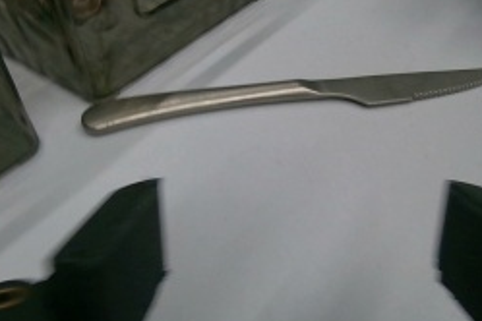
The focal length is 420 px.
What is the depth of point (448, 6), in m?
0.288
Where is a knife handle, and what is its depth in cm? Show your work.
Location: (126, 113)
Edge pixels: (81, 120), (311, 83)
Apparent span = √((311 - 81)² + (120 - 83)²) = 233 px
Physical span ≈ 11.3 cm
Distance = focal length · physical span / apparent span = 420 · 11.3 / 233 = 20.4 cm
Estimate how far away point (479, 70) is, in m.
0.239
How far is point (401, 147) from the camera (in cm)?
19.8
